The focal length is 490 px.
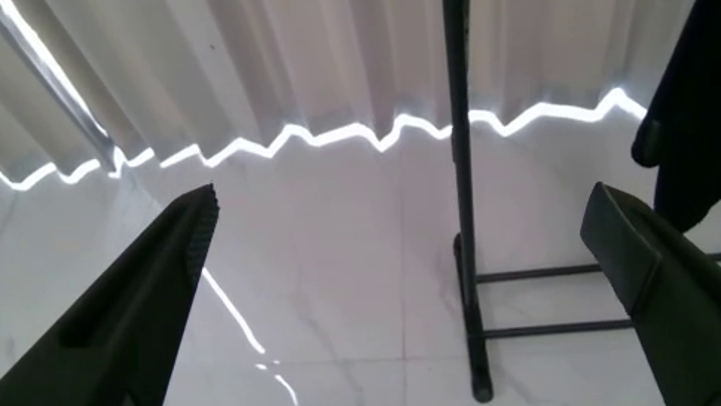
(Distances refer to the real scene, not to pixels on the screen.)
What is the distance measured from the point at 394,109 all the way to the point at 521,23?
0.381 metres

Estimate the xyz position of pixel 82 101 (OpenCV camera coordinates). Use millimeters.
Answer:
(-726, -264, 1259)

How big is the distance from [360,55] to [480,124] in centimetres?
39.5

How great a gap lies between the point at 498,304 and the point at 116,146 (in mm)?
1145

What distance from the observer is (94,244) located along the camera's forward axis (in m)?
1.299

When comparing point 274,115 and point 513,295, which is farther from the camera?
point 274,115

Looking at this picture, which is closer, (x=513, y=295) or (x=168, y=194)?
(x=513, y=295)

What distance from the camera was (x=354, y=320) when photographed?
105.0cm

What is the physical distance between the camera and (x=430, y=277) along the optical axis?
1084 millimetres

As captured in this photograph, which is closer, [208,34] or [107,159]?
[208,34]

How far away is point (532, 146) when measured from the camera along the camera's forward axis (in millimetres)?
1241

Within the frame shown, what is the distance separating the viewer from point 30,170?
1.445 meters

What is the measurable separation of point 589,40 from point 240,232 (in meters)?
0.938

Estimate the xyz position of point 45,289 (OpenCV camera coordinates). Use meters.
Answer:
(-0.821, 0.226, 1.242)

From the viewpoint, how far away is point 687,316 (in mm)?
148

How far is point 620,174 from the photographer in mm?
1159

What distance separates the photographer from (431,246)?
1.137 metres

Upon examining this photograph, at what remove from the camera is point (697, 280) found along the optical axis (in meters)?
0.154

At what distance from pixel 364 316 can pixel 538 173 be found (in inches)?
22.21

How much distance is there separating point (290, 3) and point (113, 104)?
0.566 meters

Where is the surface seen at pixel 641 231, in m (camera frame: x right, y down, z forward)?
(0.104, 0.011, 0.176)
